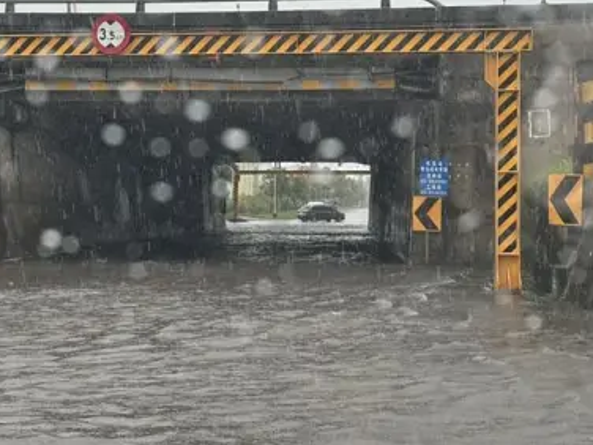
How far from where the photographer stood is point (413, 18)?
2858cm

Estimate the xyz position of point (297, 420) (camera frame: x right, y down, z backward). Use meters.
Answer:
(0.00, 1.29, -8.58)

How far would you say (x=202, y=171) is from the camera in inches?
2227

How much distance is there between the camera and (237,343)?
13.0 m

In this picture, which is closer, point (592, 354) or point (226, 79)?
point (592, 354)

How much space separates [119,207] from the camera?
43.9 m

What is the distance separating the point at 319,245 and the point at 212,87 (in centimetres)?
1658

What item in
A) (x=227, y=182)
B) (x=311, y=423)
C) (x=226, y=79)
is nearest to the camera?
(x=311, y=423)

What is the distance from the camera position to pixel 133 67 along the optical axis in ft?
91.9

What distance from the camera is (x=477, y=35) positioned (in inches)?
869

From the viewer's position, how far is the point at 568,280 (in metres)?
18.0

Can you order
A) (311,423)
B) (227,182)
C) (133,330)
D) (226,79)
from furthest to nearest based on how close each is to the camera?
(227,182) > (226,79) > (133,330) > (311,423)

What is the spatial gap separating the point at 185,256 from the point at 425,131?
8866 mm

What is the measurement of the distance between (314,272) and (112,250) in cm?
1316

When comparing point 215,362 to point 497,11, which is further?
point 497,11

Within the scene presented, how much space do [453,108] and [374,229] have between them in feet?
104

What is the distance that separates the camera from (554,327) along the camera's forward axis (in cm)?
1458

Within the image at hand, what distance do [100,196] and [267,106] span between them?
9.25 m

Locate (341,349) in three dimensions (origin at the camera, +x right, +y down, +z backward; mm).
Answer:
(422, 1203, -12525)

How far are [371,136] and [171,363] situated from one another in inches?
1190

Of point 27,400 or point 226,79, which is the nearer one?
point 27,400

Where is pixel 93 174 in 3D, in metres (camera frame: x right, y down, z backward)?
(-6.18, -1.46, -39.47)

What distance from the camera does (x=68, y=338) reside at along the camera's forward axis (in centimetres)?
1326
